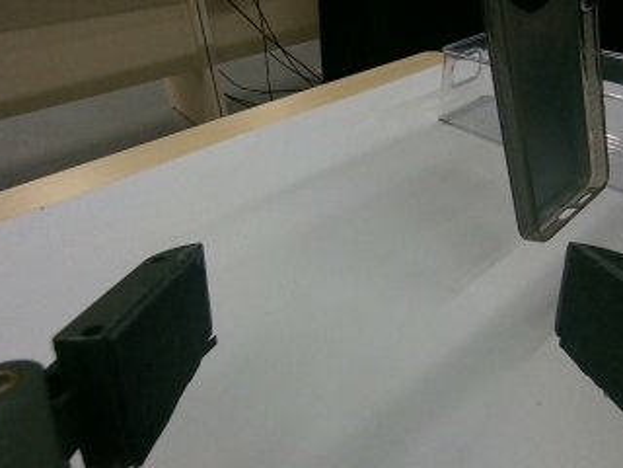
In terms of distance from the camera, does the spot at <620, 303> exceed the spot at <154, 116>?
No.
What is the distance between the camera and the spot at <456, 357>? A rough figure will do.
The picture puts the spot at <456, 357> at a depth of 22 cm.
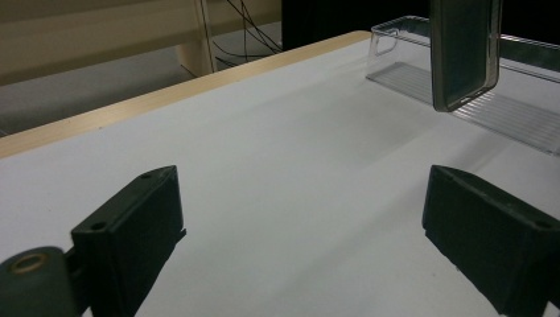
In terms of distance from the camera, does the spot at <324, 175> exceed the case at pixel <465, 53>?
Yes.
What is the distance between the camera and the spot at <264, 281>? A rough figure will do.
The picture puts the spot at <264, 281> at a depth of 20 cm.
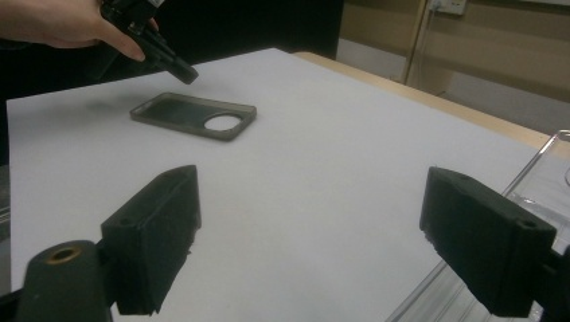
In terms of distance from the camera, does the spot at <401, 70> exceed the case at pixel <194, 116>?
Yes.
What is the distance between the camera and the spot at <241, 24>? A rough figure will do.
The picture puts the spot at <241, 24> at a depth of 114 cm.
